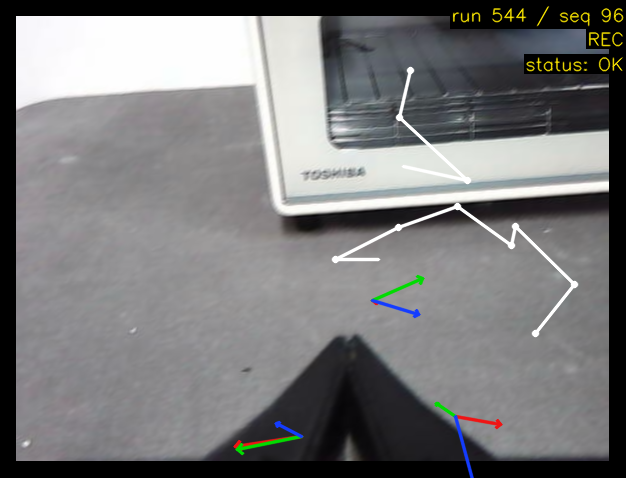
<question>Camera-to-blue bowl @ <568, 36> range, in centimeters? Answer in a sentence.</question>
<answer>From where the picture was taken, the blue bowl @ <568, 36> is about 31.8 centimeters away.</answer>
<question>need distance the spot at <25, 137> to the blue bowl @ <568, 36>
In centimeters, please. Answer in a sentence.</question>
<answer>The real-world distance between the spot at <25, 137> and the blue bowl @ <568, 36> is approximately 53.4 centimeters.</answer>
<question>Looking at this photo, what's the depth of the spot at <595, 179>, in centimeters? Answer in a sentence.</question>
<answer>Relative to the camera, the spot at <595, 179> sits at a depth of 36.2 centimeters.</answer>
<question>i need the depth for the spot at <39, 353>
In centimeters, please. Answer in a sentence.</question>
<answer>Seen from the camera, the spot at <39, 353> lies at a depth of 31.4 centimeters.</answer>
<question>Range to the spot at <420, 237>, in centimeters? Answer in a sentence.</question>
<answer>The depth at the spot at <420, 237> is 37.8 centimeters.</answer>
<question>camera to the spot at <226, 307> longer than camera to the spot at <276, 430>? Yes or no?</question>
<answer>Yes.</answer>
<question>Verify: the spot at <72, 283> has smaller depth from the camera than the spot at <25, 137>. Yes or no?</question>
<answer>Yes.</answer>
